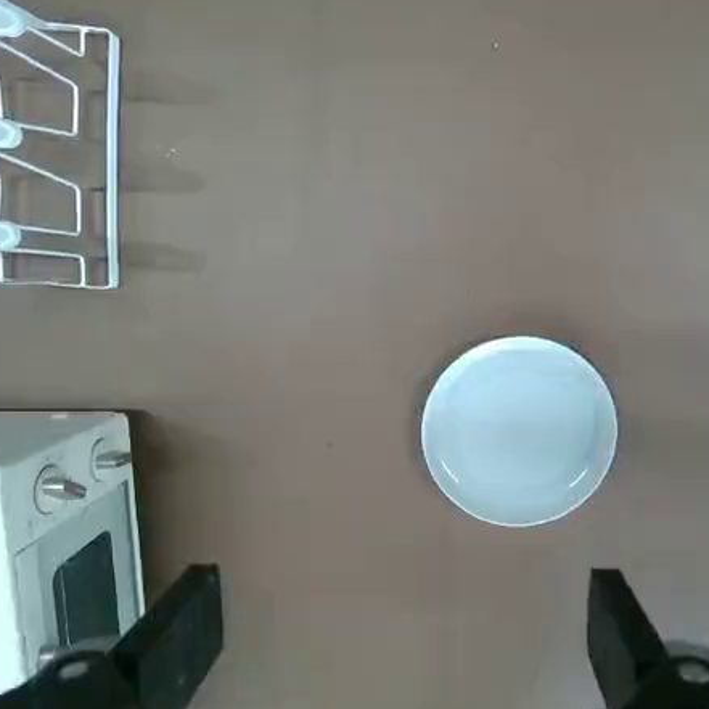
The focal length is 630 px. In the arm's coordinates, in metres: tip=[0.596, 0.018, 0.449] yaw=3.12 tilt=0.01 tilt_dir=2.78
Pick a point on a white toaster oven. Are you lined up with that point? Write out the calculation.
White toaster oven: at (32, 566)
Going straight down, the gripper lands at: (437, 368)
Offset right in the image ~ -0.287 m
Offset up in the image ~ -0.122 m
Image right, in the arm's axes = (cos(yaw), sin(yaw)) = (cos(3.12), sin(3.12)) = (-1.000, 0.022)
Image up, in the arm's axes = (-sin(yaw), cos(yaw)) = (-0.022, -1.000)
Move = offset right * image right + offset up * image up = -0.287 * (-1.000, 0.022) + (-0.122) * (-0.022, -1.000) = (0.290, 0.116) m
Target = tip + move = (0.596, 0.018) + (0.290, 0.116) = (0.886, 0.134) m
Distance to move = sqrt(0.290**2 + 0.116**2) = 0.312 m
Lined up (within 0.02 m)? 0.312 >= 0.02, so no
